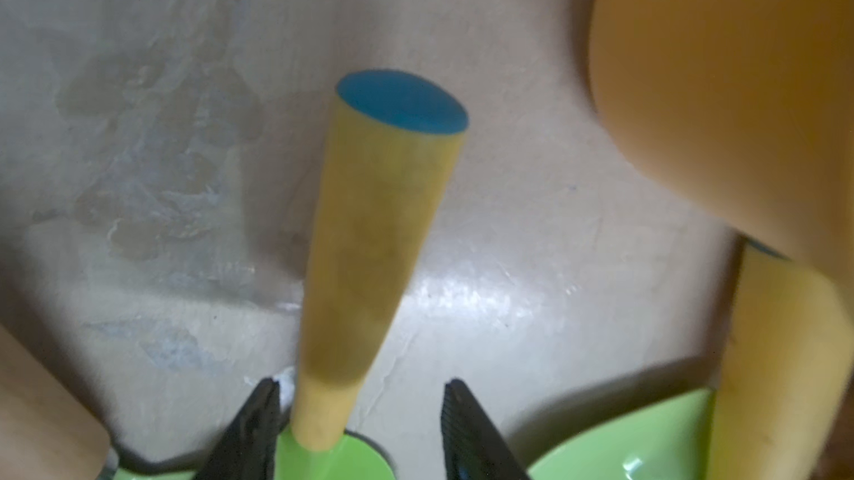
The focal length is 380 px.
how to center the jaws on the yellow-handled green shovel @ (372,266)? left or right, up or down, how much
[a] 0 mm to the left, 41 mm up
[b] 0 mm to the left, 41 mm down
[a] 0 mm to the left, 41 mm up
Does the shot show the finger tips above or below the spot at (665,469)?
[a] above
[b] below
[a] above
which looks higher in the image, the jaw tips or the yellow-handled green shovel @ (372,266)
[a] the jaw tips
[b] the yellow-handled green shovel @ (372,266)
[b] the yellow-handled green shovel @ (372,266)
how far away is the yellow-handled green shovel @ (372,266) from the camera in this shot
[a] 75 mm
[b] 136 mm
[a] 75 mm
